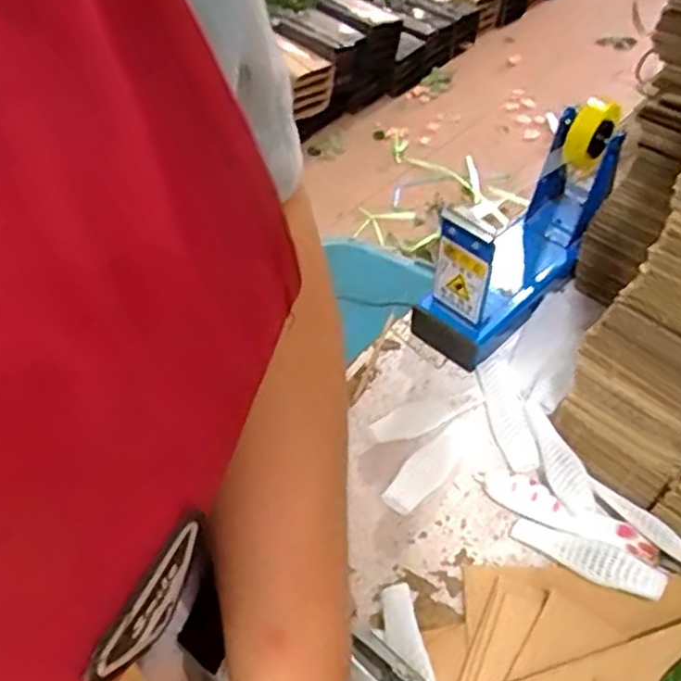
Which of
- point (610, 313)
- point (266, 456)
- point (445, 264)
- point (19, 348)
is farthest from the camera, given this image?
point (445, 264)

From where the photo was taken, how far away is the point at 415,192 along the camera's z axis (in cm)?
240.0

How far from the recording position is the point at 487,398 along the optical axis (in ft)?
1.68

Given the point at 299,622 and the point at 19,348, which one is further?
the point at 299,622

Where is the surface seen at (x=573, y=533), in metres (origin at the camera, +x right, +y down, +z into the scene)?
(0.139, 0.115, 0.430)

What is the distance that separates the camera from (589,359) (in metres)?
0.42

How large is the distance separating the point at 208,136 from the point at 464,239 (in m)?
0.32

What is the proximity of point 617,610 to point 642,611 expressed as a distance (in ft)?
0.04

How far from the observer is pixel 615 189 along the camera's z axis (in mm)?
531

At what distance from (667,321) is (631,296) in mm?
21

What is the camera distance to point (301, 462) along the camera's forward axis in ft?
0.95

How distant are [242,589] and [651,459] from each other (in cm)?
26.1

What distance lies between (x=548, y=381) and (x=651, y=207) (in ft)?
0.46

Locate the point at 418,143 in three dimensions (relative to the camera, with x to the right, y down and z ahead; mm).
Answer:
(281, -708, 2649)

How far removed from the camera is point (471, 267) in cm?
49.1

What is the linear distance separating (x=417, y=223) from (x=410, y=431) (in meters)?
1.81

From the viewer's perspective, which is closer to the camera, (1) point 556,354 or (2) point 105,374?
(2) point 105,374

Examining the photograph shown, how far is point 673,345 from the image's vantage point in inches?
14.24

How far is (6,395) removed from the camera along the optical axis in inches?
5.16

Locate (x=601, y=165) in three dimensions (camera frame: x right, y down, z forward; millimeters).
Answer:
(197, -132, 550)

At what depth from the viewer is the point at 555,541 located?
16.83 inches

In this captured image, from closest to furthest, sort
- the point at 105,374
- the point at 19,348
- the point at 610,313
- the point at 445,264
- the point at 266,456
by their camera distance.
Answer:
the point at 19,348
the point at 105,374
the point at 266,456
the point at 610,313
the point at 445,264

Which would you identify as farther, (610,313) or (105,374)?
(610,313)
